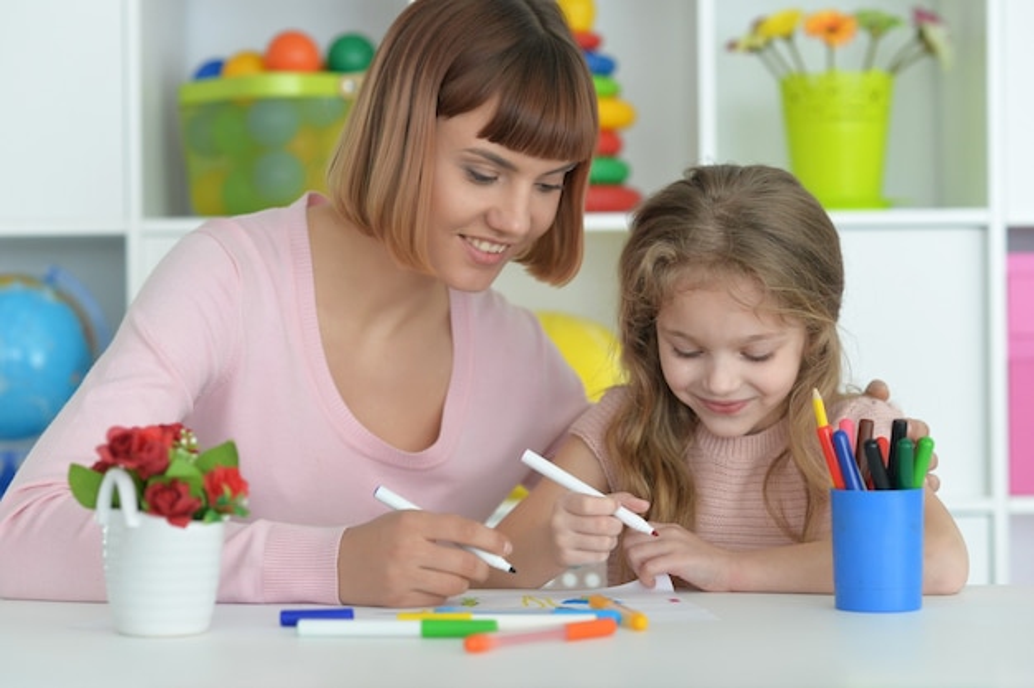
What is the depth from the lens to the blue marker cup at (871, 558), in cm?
112.5
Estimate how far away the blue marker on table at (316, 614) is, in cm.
108.1
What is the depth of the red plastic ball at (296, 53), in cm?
250.0
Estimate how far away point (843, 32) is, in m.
2.518
